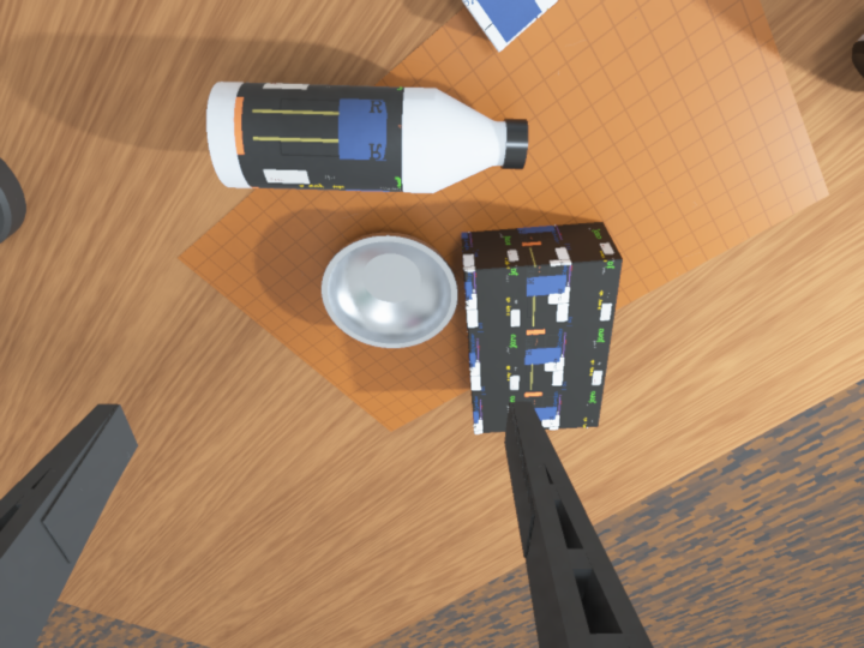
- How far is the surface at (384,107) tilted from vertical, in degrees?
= 35
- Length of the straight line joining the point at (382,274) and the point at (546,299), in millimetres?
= 131
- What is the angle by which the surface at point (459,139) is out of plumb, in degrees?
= 56
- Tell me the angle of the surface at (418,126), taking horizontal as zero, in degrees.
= 35
